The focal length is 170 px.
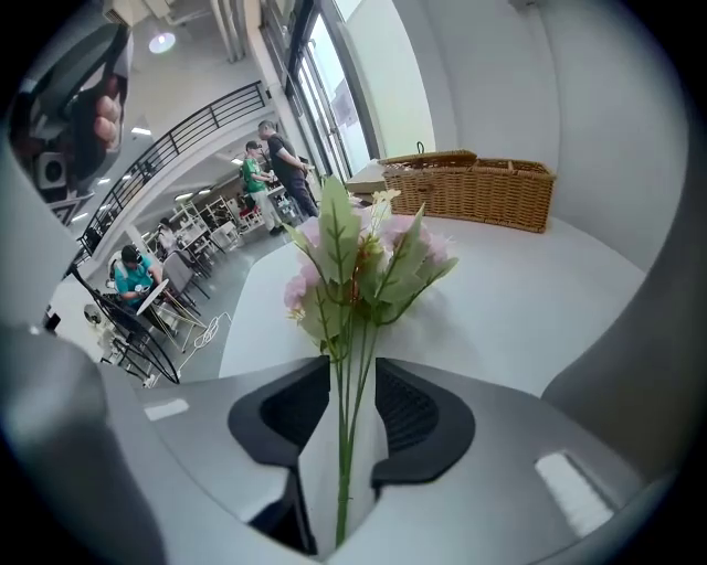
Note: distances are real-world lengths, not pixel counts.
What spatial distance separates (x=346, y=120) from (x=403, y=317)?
203.3cm

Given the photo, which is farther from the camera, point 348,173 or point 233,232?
point 233,232

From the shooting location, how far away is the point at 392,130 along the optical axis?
981mm

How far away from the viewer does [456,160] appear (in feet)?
0.874

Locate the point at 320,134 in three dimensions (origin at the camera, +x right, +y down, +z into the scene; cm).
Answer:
(-48.8, -215.4, 205.6)

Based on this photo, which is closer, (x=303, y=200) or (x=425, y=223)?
(x=425, y=223)

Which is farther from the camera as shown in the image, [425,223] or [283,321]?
[425,223]

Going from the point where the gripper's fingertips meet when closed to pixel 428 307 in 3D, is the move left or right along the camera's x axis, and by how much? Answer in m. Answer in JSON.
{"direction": "right", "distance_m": 0.086}

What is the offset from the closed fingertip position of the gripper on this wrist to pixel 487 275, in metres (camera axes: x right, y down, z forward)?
(0.165, -0.054, 0.059)

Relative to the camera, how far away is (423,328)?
0.152 metres

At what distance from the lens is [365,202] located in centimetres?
61.0

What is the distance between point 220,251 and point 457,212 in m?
5.419

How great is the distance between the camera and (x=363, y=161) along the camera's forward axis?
1565 mm

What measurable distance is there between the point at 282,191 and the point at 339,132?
1.720 metres

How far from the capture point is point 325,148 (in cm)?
221.9

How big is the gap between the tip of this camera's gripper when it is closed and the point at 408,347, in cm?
7.0

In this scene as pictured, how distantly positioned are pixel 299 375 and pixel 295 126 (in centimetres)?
425.1

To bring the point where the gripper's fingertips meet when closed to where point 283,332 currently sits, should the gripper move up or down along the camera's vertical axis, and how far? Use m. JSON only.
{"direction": "down", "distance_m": 0.022}

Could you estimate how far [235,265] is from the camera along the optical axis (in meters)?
2.775

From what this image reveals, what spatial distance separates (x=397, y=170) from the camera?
297 mm

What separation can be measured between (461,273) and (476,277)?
0.063 feet

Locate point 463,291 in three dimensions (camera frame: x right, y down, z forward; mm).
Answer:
(121, 17, 164)

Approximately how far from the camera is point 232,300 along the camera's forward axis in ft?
6.185

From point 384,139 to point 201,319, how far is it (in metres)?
2.930

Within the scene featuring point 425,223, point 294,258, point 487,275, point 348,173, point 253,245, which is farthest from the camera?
point 253,245

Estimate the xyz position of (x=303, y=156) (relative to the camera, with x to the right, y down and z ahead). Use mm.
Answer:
(-1072, -2584, 3064)

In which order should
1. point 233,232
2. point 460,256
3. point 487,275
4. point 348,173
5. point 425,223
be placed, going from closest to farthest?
point 487,275 → point 460,256 → point 425,223 → point 348,173 → point 233,232
